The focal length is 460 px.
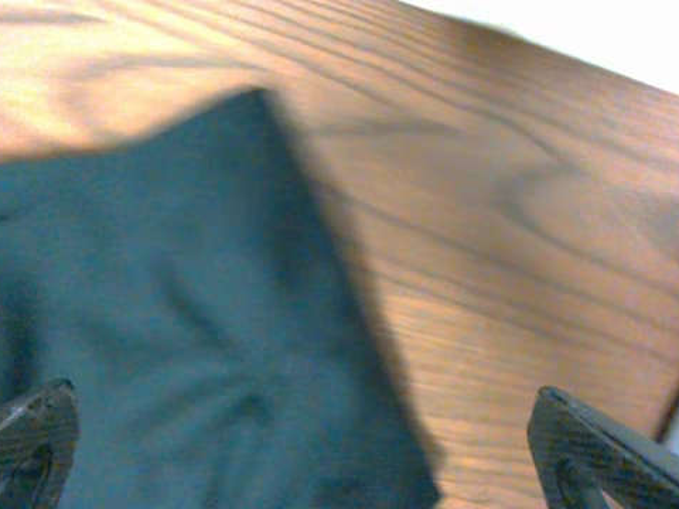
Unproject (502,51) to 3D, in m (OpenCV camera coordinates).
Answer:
(0.093, -0.116, 0.269)

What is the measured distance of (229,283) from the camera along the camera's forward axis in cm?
23.5

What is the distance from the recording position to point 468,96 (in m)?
0.263

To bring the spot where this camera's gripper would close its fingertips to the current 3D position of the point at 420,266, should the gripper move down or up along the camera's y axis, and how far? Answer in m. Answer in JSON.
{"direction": "up", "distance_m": 0.028}

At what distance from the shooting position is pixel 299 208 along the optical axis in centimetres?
24.3

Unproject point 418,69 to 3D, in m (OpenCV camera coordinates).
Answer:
(0.043, -0.103, 0.260)

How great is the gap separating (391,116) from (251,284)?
0.120 metres

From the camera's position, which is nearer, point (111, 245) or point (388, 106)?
point (111, 245)

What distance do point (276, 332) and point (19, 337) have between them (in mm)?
128

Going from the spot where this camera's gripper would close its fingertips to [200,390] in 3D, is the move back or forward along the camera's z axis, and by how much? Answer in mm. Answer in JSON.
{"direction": "forward", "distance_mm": 133}

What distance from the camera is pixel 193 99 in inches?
9.44

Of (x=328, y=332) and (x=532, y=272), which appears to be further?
(x=532, y=272)

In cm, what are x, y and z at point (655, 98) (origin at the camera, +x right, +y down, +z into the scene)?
(18.4, -9.1, 28.1)

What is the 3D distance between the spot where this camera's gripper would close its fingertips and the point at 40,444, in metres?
0.049

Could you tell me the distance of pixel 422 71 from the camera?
26.0 cm

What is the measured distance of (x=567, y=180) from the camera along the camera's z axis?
0.879 ft

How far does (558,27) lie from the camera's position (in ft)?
0.840

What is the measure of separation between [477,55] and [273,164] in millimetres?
133

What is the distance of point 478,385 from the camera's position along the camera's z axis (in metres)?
0.250

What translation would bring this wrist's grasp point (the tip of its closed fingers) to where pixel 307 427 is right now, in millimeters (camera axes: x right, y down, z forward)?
(-9, 54, 139)

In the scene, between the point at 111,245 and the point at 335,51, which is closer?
the point at 111,245

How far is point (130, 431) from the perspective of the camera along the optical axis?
22.0 cm

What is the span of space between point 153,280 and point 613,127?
271 mm

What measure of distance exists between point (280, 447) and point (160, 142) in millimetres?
170

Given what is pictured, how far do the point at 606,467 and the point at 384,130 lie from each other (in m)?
0.206
